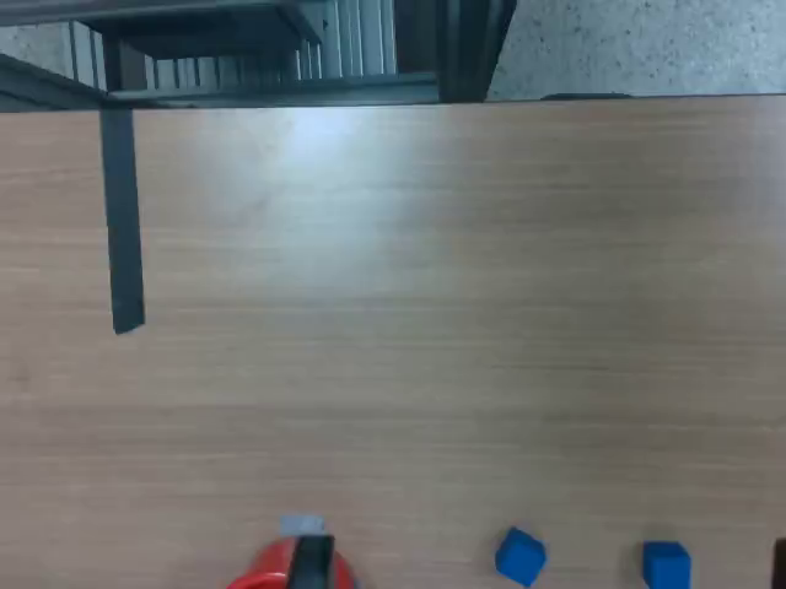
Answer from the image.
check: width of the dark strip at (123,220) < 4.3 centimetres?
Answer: yep
